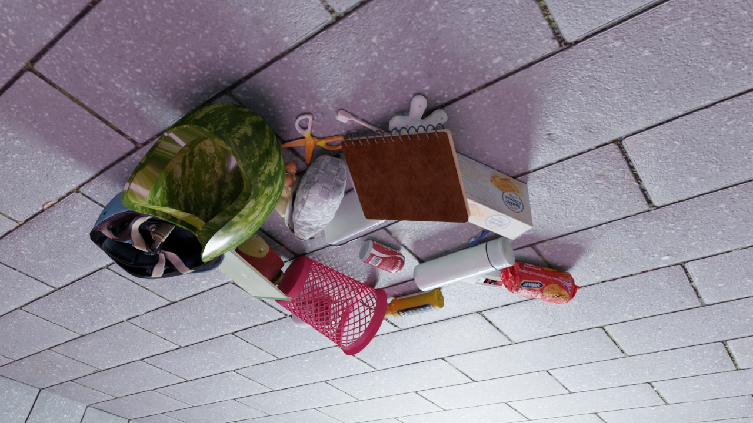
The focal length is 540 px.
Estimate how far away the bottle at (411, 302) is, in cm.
139.8
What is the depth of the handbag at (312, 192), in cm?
101.3
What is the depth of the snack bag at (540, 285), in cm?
123.7
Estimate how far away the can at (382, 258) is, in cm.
122.7
